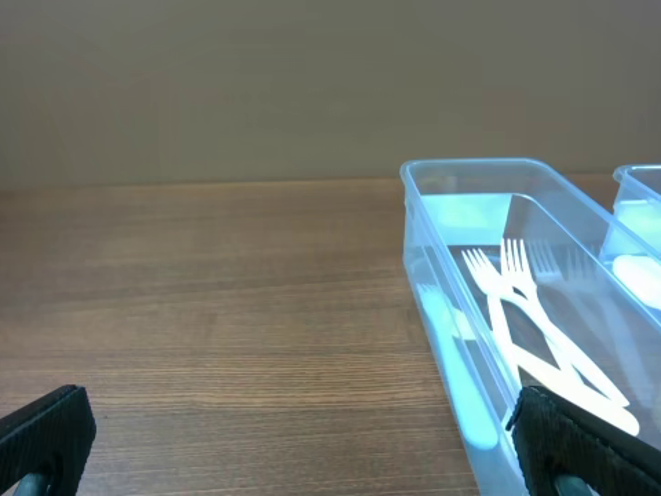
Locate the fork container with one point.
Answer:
(457, 346)

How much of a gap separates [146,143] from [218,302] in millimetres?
308

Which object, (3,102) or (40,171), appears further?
(40,171)

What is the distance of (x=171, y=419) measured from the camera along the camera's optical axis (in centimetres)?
29.1

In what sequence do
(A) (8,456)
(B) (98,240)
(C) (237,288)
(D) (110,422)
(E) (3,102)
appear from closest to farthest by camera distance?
(A) (8,456)
(D) (110,422)
(C) (237,288)
(B) (98,240)
(E) (3,102)

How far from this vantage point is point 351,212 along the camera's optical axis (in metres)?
0.54

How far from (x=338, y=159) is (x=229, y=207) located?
0.542 feet

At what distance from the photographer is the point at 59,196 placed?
588mm

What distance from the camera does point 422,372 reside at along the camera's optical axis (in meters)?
0.33

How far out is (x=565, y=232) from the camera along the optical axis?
1.275 ft

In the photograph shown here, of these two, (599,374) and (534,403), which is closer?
(534,403)

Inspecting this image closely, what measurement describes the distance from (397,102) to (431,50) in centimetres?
7.2

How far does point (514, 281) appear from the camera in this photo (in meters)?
0.41

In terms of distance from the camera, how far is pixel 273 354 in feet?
1.12

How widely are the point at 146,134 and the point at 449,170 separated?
0.40 m

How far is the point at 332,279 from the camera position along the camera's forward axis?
1.401 ft

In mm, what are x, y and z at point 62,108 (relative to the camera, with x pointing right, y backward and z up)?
(-346, -556, 180)

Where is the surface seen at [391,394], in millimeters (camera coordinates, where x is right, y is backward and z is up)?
(42, -311, -101)
